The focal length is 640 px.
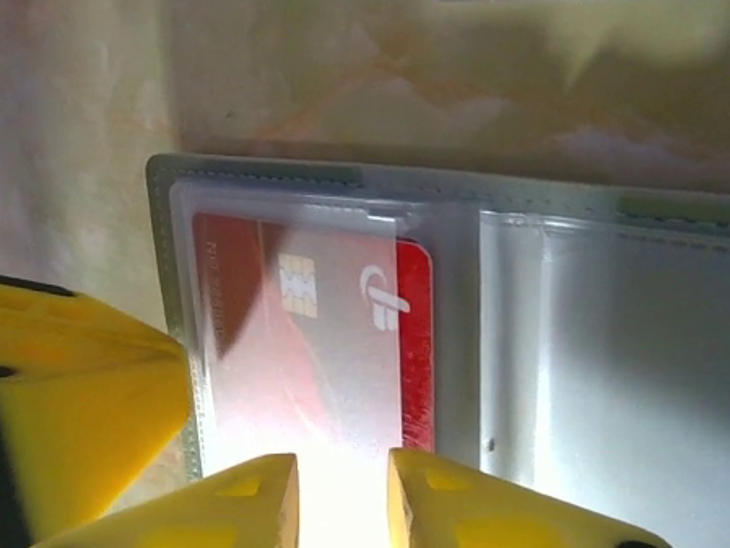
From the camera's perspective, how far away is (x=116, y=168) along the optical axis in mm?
160

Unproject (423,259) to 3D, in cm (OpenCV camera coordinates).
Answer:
(0.9, -0.2, 9.8)

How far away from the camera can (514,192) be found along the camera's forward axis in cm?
9.1

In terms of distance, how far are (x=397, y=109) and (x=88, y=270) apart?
0.12 metres

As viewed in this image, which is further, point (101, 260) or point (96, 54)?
point (101, 260)

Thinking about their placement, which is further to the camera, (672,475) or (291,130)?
(291,130)

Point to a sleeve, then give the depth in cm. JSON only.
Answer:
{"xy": [311, 330], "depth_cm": 11.9}

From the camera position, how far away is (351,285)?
0.11 metres

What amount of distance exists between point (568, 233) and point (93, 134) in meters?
0.13

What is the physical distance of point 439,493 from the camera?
0.08m

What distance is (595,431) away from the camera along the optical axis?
0.09m

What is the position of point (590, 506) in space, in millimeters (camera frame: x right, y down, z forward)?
(33, 34, 95)

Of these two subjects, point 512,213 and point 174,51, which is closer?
point 512,213

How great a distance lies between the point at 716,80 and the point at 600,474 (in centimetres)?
5.5

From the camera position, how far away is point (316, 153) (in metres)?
0.12

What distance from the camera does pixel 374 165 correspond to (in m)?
0.11

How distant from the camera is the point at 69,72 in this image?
16.3 cm

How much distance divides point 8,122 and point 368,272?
0.15 meters
